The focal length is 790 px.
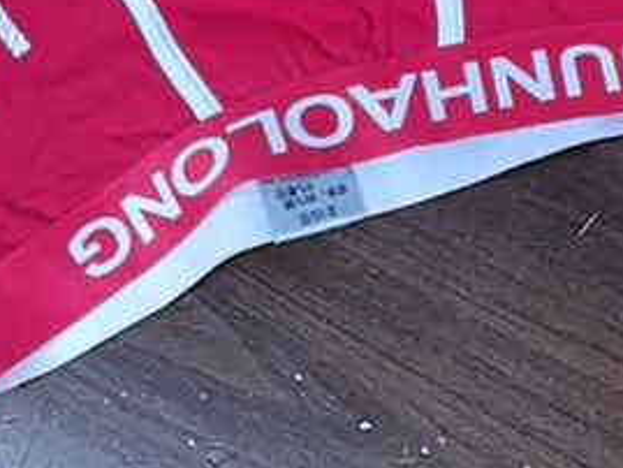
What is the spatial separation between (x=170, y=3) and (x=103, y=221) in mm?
86

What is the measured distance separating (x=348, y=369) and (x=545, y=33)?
13.6cm

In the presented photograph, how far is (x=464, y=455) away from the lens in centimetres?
25.4

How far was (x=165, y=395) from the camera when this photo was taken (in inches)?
10.72

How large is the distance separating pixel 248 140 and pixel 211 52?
0.038 m

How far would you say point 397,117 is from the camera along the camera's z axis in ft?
0.879

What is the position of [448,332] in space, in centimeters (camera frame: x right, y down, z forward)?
(4.5, 3.3, 26.1)

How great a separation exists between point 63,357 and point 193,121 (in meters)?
0.099

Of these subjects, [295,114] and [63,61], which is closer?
[295,114]

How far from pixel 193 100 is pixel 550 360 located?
154 millimetres

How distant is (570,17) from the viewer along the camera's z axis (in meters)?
0.266

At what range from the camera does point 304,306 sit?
0.884 feet

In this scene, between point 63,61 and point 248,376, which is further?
point 63,61

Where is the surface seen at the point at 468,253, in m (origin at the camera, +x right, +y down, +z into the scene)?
(0.053, 0.007, 0.264)

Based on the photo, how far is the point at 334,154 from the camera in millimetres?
269

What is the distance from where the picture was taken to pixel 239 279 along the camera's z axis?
0.274m

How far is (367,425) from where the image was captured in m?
0.260

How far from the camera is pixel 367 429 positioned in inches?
10.25

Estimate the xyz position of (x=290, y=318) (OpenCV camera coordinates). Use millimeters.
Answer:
(-7, 29, 270)

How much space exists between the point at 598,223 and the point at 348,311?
0.091 meters
